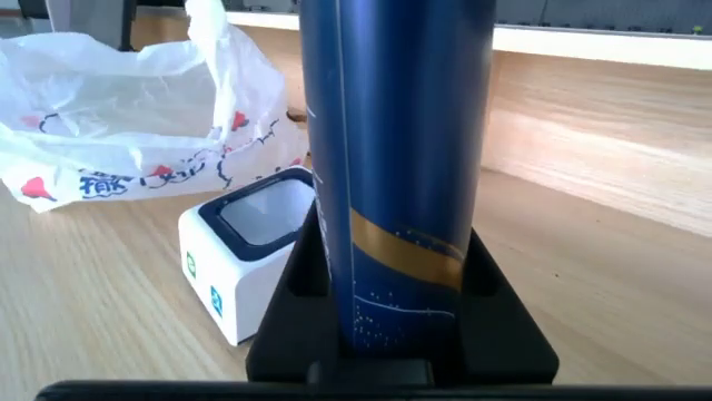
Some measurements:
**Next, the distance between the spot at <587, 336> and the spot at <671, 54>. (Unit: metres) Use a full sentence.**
From the spot at <587, 336> to the spot at <671, 54> it is 0.203 m.

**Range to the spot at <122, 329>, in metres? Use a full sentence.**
The spot at <122, 329> sits 0.231 m from the camera.

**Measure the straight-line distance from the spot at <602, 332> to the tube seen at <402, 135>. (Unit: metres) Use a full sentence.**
The segment joining the spot at <602, 332> and the tube seen at <402, 135> has a length of 0.259 m.

